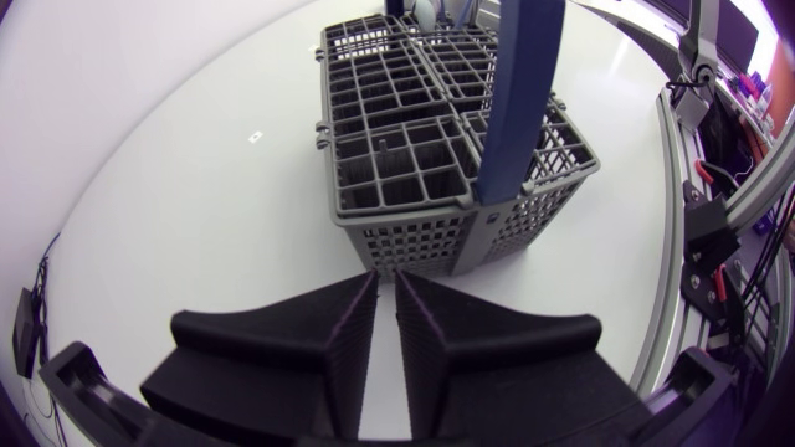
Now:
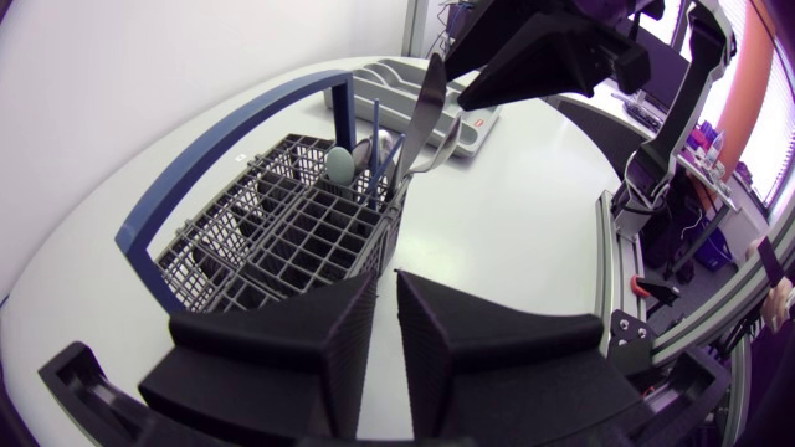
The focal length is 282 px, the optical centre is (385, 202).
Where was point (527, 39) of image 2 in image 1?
out of view
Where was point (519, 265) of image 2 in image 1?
[594, 130]
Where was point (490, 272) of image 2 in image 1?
hidden
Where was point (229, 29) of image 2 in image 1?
out of view
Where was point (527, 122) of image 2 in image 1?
[584, 28]
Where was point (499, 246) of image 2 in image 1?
[573, 112]
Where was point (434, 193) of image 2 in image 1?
hidden
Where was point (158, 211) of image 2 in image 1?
moved
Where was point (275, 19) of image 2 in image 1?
out of view
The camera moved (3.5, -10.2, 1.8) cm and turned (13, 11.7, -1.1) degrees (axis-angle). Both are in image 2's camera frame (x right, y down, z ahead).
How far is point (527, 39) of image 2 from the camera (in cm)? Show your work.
In image 1: out of view, so can't triangulate
Estimated depth ≈ 11.8 cm
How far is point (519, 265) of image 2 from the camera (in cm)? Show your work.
In image 1: (594, 130)
Lens distortion: too large to triangulate
Estimated depth ≈ 34.1 cm
